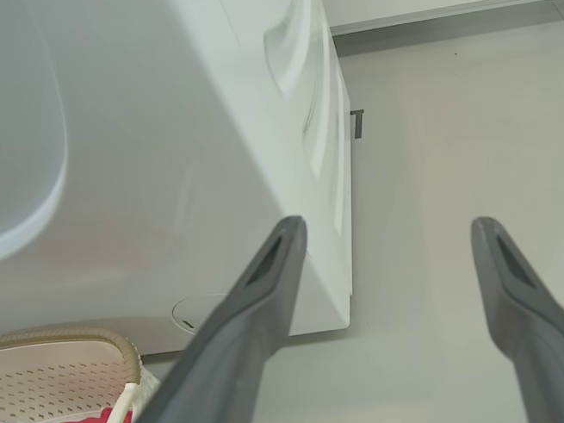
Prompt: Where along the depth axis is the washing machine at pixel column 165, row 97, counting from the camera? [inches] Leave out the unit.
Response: 9.4

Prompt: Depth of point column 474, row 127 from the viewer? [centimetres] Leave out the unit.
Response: 62.7

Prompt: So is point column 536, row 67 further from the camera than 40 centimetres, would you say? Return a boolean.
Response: true

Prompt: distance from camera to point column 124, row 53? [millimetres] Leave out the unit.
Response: 221

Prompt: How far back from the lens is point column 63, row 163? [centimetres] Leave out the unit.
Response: 29.1

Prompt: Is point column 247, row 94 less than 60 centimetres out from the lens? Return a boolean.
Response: true

